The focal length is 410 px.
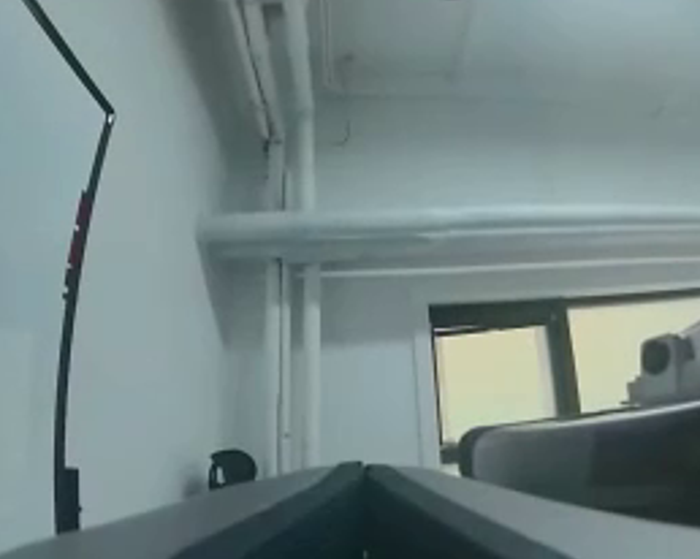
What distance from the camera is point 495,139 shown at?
2584 mm

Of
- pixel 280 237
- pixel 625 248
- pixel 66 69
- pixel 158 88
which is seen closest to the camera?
pixel 66 69

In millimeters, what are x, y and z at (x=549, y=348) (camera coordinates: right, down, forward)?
(1333, 473, 2559)

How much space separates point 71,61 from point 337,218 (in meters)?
1.434

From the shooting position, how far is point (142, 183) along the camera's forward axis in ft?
4.797

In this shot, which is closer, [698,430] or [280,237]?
[698,430]

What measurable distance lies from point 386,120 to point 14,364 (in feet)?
7.932

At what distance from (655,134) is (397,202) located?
7.617 feet

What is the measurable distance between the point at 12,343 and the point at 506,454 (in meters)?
1.092

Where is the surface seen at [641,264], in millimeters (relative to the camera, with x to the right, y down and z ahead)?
(2114, -95, 2583)

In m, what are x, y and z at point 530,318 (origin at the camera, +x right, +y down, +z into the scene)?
(1.175, 0.263, 2.529)

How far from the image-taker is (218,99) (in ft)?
7.411

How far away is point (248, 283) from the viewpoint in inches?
93.71

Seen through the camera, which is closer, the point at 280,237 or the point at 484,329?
the point at 280,237

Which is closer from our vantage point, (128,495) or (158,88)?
(128,495)

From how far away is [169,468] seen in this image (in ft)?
5.095

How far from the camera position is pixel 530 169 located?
2.515 m

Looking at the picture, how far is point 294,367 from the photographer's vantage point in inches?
83.78

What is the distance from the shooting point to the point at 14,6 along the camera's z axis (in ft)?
1.252

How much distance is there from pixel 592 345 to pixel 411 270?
1.407 meters

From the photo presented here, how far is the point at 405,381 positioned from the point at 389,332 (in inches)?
11.45

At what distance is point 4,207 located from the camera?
78.6 centimetres

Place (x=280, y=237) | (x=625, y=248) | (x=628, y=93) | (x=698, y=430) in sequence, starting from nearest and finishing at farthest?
(x=698, y=430) < (x=280, y=237) < (x=625, y=248) < (x=628, y=93)
